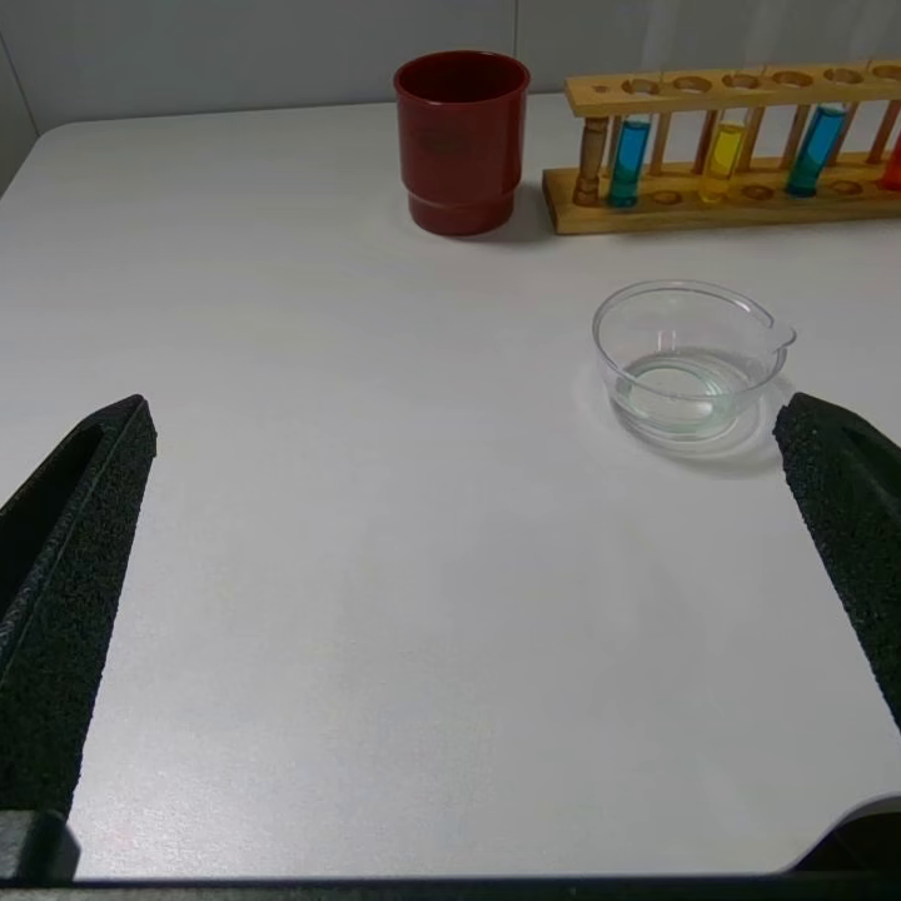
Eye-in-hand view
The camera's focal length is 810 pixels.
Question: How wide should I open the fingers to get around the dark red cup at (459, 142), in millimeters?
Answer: Somewhere near 75 millimeters.

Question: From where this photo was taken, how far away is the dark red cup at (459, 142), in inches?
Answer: Estimated at 18.5 inches.

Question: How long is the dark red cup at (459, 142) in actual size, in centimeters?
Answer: Estimated 11.6 centimeters.

